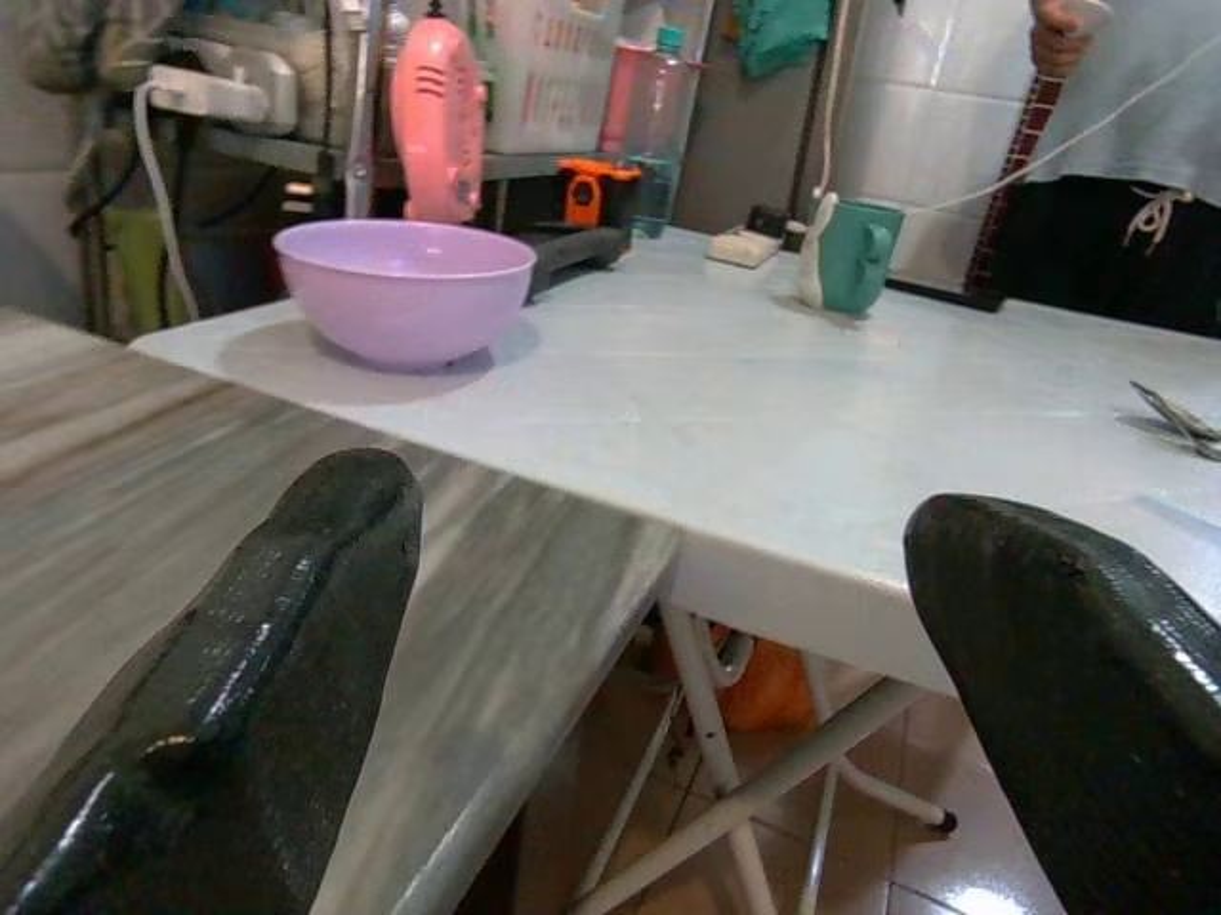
Operator: If a crop mistakenly cut the mug out of the photo, which half was kept, left or right? Answer in JSON.
Robot: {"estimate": "left"}
Operator: For a grab at the centre of this view, which way would the grab be too far relative to the mug, right or left? Answer in JSON.
Robot: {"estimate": "left"}
